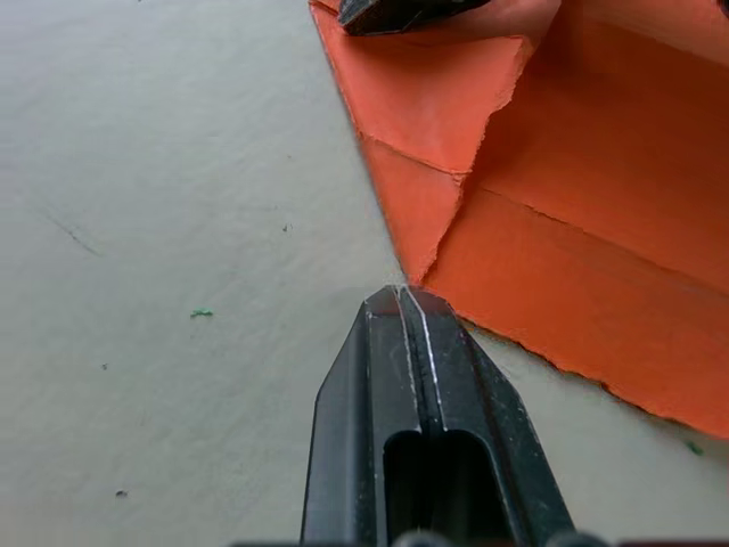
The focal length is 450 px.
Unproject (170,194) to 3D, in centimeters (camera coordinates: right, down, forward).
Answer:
(-5.2, -2.1, 11.9)

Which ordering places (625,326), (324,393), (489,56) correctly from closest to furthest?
1. (324,393)
2. (625,326)
3. (489,56)

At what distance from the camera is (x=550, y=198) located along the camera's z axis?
0.115 meters

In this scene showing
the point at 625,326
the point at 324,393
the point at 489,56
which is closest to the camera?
the point at 324,393

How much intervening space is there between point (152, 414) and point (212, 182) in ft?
0.201

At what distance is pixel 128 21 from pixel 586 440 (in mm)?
181

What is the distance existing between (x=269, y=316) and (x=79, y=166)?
0.072m

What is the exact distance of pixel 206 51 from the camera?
143 mm

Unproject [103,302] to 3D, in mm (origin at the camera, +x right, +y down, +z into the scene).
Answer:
(-61, 7, 104)

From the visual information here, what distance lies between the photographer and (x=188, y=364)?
0.319 feet

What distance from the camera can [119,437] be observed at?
89 millimetres

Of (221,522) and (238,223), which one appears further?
(238,223)

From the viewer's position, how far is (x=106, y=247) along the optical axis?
0.367ft

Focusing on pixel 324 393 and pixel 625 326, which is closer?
pixel 324 393

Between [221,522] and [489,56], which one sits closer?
[221,522]

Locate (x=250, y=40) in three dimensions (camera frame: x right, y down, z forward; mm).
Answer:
(-37, -76, 146)

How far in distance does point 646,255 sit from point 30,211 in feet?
0.513

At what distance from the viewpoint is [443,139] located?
4.75 inches

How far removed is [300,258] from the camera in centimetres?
11.2

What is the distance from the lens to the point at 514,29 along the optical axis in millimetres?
135

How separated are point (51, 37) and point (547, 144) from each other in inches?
6.21

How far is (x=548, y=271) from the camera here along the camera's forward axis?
0.348 ft

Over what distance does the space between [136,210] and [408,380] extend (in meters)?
0.091
